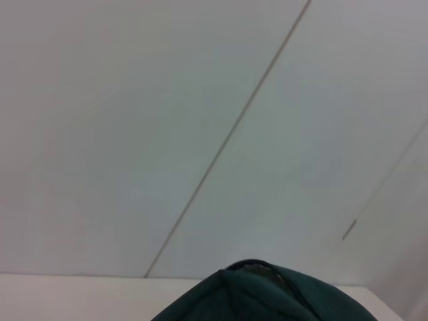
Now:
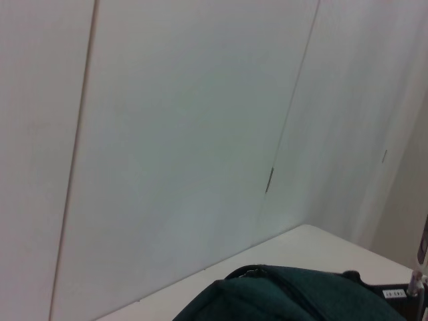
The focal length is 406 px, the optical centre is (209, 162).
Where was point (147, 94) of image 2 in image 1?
[288, 118]
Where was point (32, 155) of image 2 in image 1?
[202, 133]
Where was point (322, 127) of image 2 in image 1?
[412, 202]
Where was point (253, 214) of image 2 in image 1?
[325, 254]
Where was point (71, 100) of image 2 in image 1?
[240, 104]
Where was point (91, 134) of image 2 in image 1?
[241, 133]
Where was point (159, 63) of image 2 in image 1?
[305, 98]
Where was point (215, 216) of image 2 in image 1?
[295, 240]
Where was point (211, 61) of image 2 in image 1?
[342, 109]
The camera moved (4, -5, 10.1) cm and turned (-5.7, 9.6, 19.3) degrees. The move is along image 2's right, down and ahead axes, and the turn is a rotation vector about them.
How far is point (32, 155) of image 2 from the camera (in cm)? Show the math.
Match in image 1: (202, 133)
Lens distortion: small
Without the rotation = (202, 133) rotated by (5.7, -9.6, -19.3) degrees = (117, 107)
Disparity in x = 117 - 32 = 85 px
Pixels from centre = 117 - 209 = -92 px
Depth = (focal length * move right - pixels from centre * move ahead) / disparity = (406 * 4 - (-92) * 10.1) / 85 = (1624 - (-929.2)) / 85 = 2553.2 / 85 = 30.0 cm
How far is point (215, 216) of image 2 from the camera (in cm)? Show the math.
Match in image 1: (295, 240)
Lens distortion: small
Without the rotation = (295, 240) rotated by (5.7, -9.6, -19.3) degrees = (240, 178)
Disparity in y = 178 - 216 = -38 px
Pixels from centre = 178 - 162 = 16 px
Depth = (focal length * move down - pixels from centre * move ahead) / disparity = (406 * (-5) - 16 * 10.1) / (-38) = (-2030 - 161.6) / (-38) = -2191.6 / (-38) = 57.7 cm
